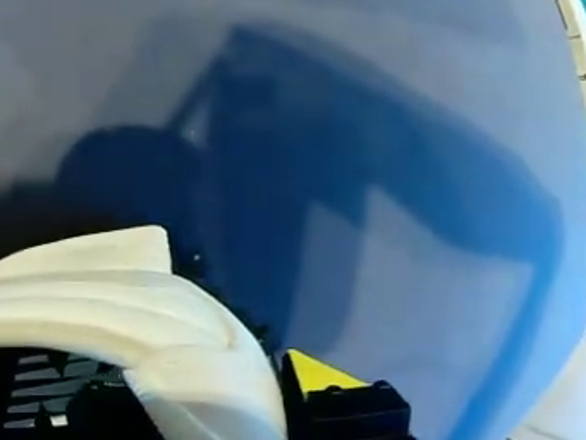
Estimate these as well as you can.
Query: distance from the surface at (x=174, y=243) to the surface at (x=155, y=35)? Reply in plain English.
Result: Straight line: 10 centimetres.
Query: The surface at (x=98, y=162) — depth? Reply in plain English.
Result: Roughly 14 centimetres from the viewpoint.
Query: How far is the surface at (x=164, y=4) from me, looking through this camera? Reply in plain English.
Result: 15 centimetres from the camera.
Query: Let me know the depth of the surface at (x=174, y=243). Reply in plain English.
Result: Maybe 16 centimetres.
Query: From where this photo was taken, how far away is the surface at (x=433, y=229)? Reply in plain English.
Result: Around 25 centimetres.
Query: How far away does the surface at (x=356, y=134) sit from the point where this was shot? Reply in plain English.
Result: About 21 centimetres from the camera.
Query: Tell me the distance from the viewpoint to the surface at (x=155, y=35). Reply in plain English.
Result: I'd estimate 15 centimetres.
